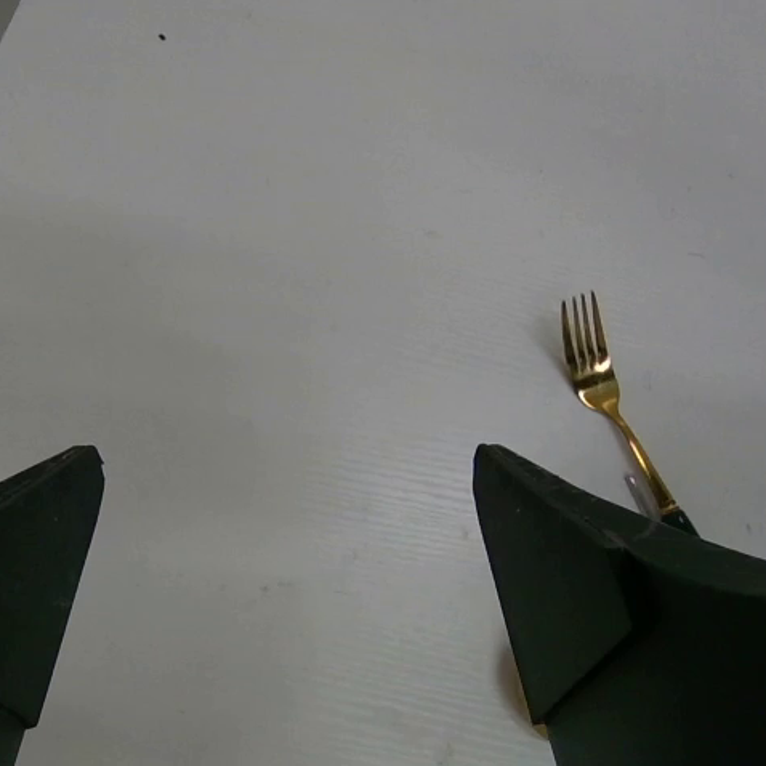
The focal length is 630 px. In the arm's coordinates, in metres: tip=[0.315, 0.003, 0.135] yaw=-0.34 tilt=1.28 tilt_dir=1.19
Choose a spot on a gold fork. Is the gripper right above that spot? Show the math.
Gold fork: at (585, 348)
Where the gripper would land: (261, 539)
Offset right in the image ≈ 0.156 m
Offset up in the image ≈ 0.091 m
Image right, in the arm's axes = (cos(yaw), sin(yaw)) = (cos(-0.34), sin(-0.34)) = (0.943, -0.333)
Image up, in the arm's axes = (-sin(yaw), cos(yaw)) = (0.333, 0.943)
Move = offset right × image right + offset up × image up = 0.156 × (0.943, -0.333) + 0.091 × (0.333, 0.943) = (0.177, 0.034) m
Goal = tip + move = (0.315, 0.003) + (0.177, 0.034) = (0.492, 0.037) m
Distance to move = √(0.177² + 0.034²) = 0.180 m
Lined up (within 0.02 m)? 0.180 ≥ 0.02, so no
